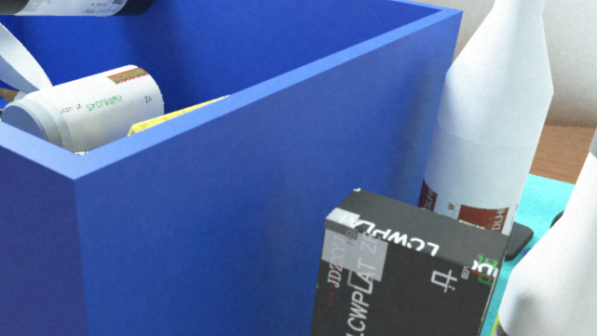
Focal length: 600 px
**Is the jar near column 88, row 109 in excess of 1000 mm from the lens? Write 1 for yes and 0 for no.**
0

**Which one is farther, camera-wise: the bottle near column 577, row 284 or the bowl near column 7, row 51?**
the bowl

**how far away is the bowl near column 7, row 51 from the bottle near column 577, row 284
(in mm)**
563 mm

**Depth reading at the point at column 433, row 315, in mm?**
281 mm

